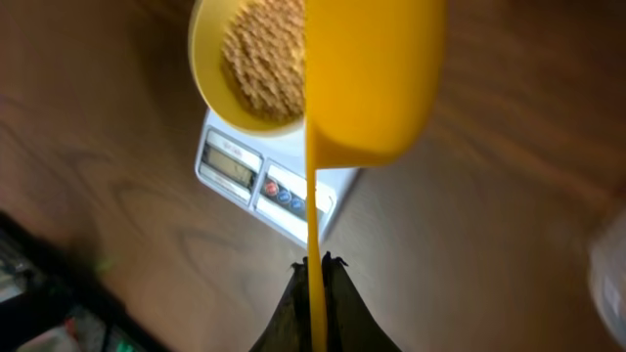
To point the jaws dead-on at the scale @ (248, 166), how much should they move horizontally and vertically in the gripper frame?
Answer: left: 2.3 inches and down: 1.8 inches
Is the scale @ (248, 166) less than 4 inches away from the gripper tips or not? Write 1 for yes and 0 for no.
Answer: 0
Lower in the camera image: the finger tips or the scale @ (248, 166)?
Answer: the finger tips
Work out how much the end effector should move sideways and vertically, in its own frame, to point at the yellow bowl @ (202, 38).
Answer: left: 3.1 inches and up: 2.6 inches
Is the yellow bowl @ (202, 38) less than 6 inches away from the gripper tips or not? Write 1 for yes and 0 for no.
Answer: 0
